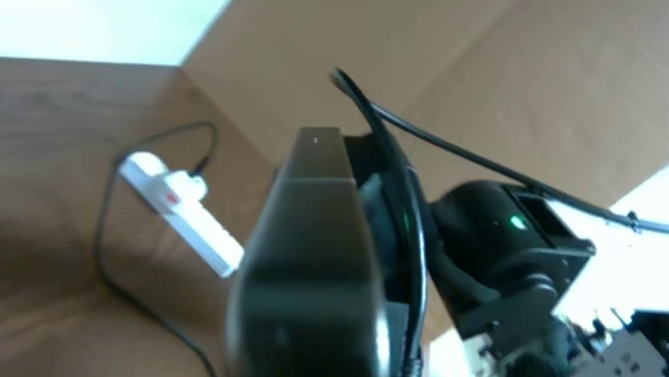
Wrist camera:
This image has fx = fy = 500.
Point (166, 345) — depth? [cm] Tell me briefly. Point (166, 345) is at a depth of 51.5 centimetres.
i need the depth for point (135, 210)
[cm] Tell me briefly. Point (135, 210) lies at roughly 63.2 centimetres from the camera.
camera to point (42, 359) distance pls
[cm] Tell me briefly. The depth of point (42, 359) is 40.4 centimetres.
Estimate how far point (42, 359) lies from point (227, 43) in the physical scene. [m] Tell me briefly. The 3D distance between point (227, 43) and point (42, 359) comes to 0.781 metres.
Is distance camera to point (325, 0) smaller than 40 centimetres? No.
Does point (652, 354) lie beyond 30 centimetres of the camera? Yes.
